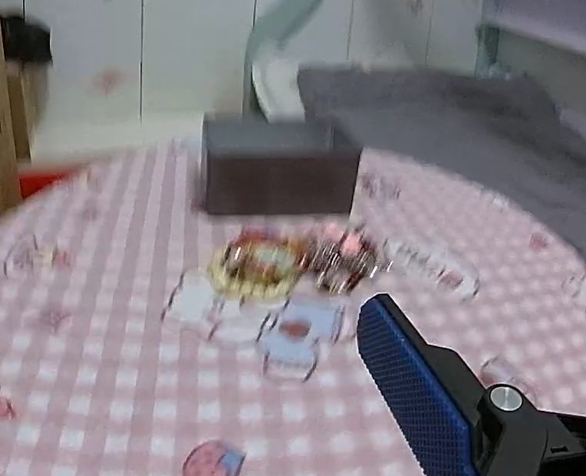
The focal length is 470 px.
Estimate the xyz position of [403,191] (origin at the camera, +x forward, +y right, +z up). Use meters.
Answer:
(0.519, 0.124, 0.048)

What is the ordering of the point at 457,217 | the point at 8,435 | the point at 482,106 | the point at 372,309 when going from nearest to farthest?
the point at 372,309, the point at 8,435, the point at 457,217, the point at 482,106

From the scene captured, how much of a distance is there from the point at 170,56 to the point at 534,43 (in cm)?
152.6

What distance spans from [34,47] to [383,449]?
4.268 feet

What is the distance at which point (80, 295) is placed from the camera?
0.31 metres

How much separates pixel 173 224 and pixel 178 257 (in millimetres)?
51

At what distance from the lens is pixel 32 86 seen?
47.83 inches

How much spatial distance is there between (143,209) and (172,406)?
0.22 meters

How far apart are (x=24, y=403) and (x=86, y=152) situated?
1.17 metres

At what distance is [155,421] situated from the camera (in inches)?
9.27

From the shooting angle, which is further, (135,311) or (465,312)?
(465,312)

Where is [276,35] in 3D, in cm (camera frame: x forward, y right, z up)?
(155.0, -3.6, 69.6)

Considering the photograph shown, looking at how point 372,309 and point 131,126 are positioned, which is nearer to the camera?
point 372,309

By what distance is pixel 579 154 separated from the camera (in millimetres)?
1252

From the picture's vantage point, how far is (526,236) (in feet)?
1.52

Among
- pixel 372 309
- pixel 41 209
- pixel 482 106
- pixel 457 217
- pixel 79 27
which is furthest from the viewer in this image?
pixel 482 106

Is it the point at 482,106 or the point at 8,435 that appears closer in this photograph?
the point at 8,435

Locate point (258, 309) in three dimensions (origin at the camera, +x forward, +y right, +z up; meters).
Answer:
(0.329, -0.023, -0.050)

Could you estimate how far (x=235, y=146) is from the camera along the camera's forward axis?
1.599 feet

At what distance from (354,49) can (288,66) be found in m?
0.33

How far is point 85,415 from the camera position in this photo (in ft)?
0.75

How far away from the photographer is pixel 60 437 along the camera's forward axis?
21.2cm

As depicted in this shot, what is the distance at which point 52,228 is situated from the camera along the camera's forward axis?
37.1 centimetres
